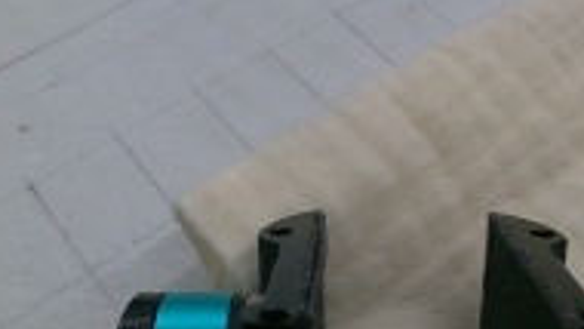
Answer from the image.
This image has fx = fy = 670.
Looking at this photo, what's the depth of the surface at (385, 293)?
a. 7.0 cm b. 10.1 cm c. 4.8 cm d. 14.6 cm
b.
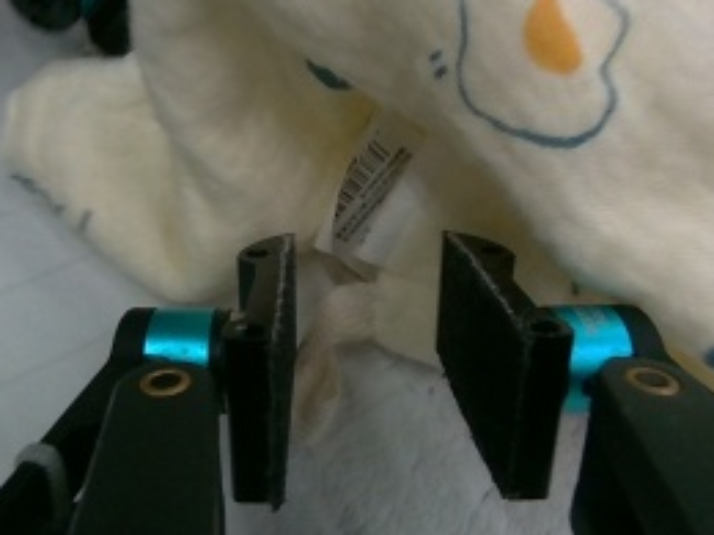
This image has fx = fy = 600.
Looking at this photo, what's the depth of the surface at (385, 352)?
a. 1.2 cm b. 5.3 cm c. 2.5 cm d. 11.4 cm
d.
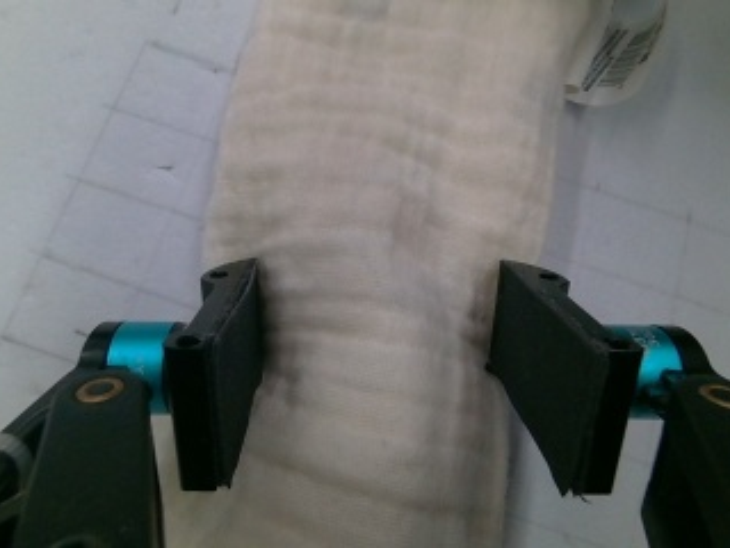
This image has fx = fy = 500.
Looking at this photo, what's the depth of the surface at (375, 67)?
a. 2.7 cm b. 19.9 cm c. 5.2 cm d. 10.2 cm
d.
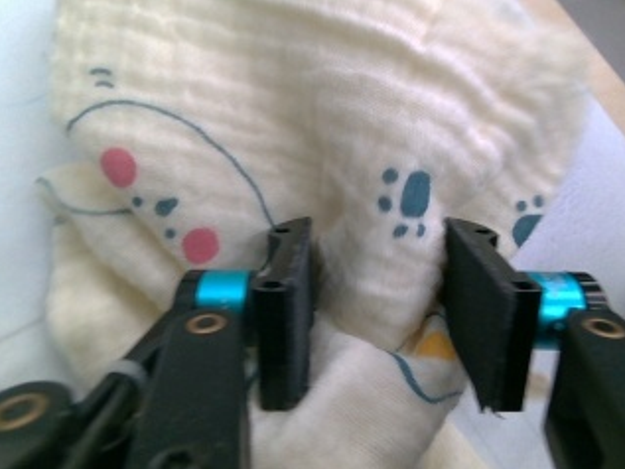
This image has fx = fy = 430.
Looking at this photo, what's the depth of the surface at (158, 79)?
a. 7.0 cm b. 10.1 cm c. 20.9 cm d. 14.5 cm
b.
